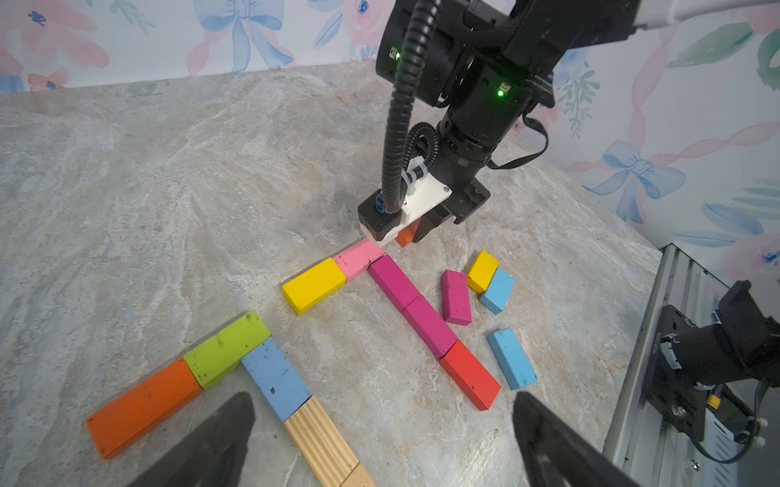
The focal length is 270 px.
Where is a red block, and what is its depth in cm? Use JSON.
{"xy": [475, 381], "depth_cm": 27.6}
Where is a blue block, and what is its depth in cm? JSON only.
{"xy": [285, 391], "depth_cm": 22.5}
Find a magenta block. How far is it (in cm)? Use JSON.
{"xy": [453, 279], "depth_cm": 34.0}
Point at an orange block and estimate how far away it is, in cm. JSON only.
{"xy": [131, 416], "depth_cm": 19.1}
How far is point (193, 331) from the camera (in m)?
0.243
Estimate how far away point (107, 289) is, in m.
0.241
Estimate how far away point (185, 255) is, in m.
0.276
